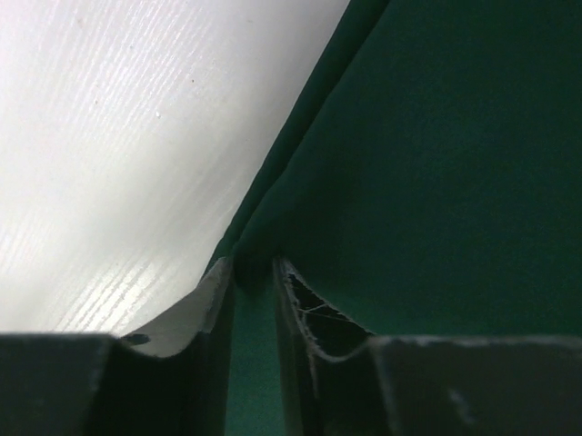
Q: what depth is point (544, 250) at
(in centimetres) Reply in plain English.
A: Looking through the camera, point (544, 250) is about 13 cm away.
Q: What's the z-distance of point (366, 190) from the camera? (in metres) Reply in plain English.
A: From the viewpoint of this photo, point (366, 190) is 0.13 m away.
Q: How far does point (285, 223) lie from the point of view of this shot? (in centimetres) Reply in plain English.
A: The distance from the camera to point (285, 223) is 14 cm.
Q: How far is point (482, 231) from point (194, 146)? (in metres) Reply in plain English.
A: A string stretched from point (482, 231) to point (194, 146) would measure 0.10 m.
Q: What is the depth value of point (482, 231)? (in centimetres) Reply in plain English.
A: From the viewpoint of this photo, point (482, 231) is 13 cm away.
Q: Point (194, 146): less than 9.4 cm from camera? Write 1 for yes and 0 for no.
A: 0
